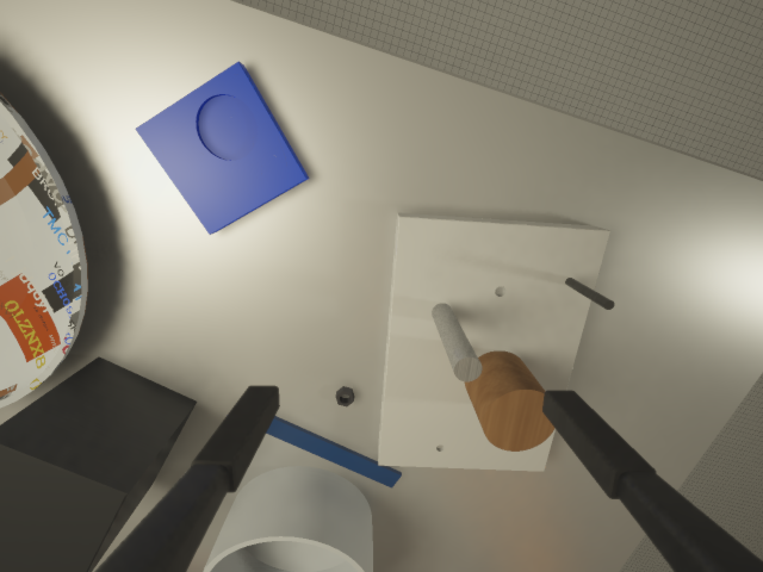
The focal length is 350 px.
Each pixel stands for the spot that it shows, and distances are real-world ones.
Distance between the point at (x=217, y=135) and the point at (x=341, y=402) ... 20.1 centimeters
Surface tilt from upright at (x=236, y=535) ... 1°
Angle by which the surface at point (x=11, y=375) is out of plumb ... 62°
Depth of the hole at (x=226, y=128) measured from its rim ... 0.4 centimeters
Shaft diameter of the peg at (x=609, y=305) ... 0.6 centimeters
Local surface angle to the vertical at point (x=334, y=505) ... 1°
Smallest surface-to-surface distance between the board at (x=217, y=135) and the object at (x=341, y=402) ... 14.4 centimeters
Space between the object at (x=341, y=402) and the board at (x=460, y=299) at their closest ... 2.2 centimeters
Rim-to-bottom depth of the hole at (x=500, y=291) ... 0.4 centimeters
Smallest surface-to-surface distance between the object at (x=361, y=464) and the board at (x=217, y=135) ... 14.8 centimeters
